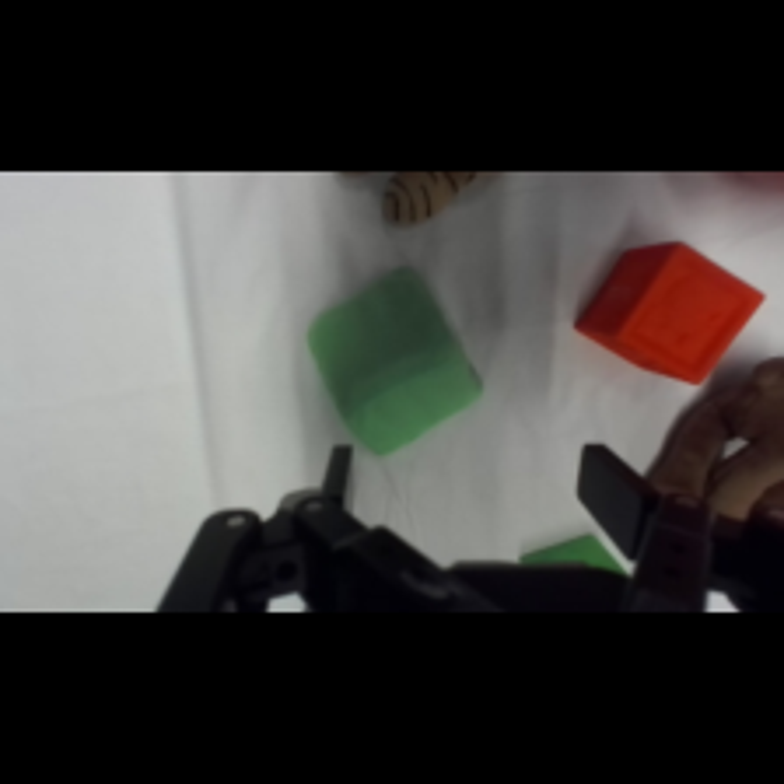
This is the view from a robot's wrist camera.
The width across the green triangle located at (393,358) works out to 7.4 centimetres.
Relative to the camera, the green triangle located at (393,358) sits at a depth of 21.6 centimetres.
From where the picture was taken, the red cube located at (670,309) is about 22.2 centimetres away.
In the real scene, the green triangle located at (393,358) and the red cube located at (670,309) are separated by 14.8 centimetres, point to point.
